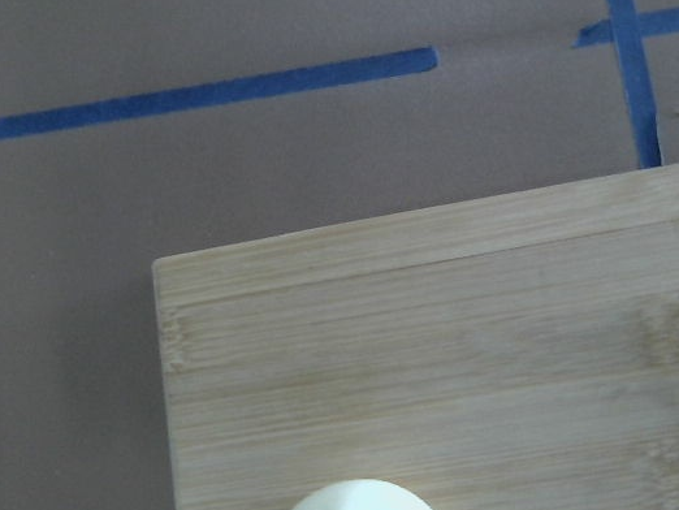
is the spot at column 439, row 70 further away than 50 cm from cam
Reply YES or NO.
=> NO.
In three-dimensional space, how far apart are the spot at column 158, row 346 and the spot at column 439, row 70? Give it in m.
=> 0.154 m.
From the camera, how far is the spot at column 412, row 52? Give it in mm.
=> 241 mm.
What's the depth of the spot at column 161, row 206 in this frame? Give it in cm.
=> 24.0 cm.
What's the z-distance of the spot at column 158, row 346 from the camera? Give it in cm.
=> 23.0 cm.
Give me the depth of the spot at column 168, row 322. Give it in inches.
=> 8.5 in.
